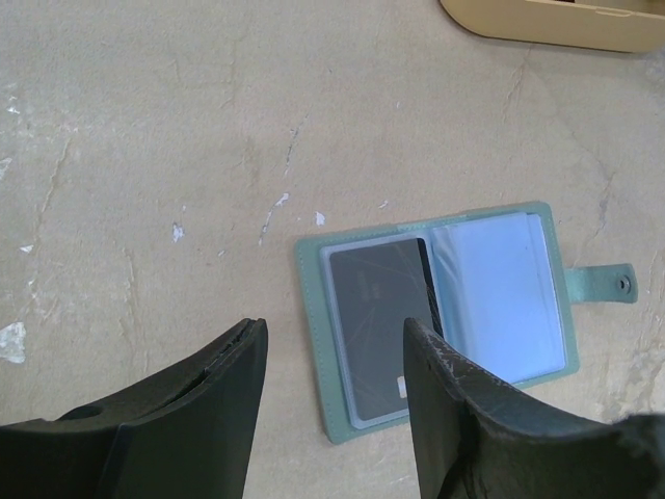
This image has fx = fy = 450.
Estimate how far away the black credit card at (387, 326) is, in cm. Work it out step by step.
Physical size ~ 8.5 cm
Edges: (374, 245), (401, 409)
Size in the image = sqrt((401 - 374)**2 + (409 - 245)**2) = 166 px
Distance from the camera = focal length * physical size / size in the image = 450 * 8.5 / 166 = 23.0 cm
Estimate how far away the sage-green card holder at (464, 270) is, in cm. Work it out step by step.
Physical size ~ 17.5 cm
Edges: (312, 342), (636, 288)
Size in the image = sqrt((636 - 312)**2 + (342 - 288)**2) = 328 px
Distance from the camera = focal length * physical size / size in the image = 450 * 17.5 / 328 = 24.0 cm
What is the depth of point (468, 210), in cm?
26.2
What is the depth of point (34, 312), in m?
0.196
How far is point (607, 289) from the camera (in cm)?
25.4
